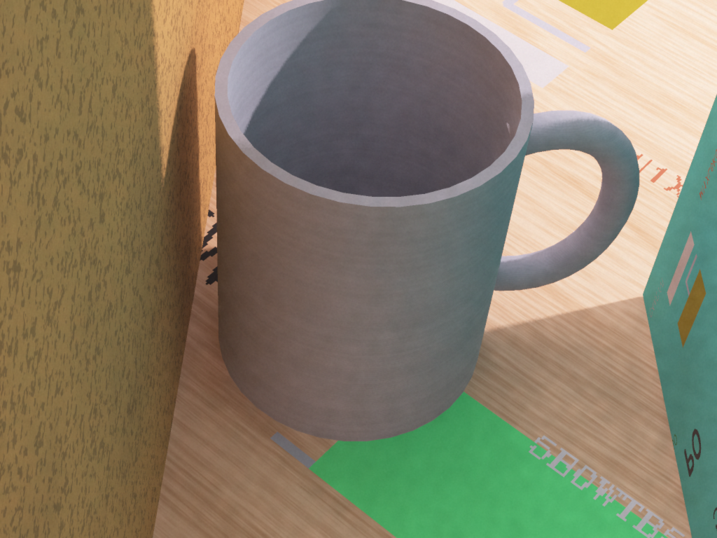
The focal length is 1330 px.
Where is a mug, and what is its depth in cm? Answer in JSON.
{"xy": [381, 272], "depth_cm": 31.0}
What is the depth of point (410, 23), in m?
0.34
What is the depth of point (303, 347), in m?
0.34
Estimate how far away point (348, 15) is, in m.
0.34
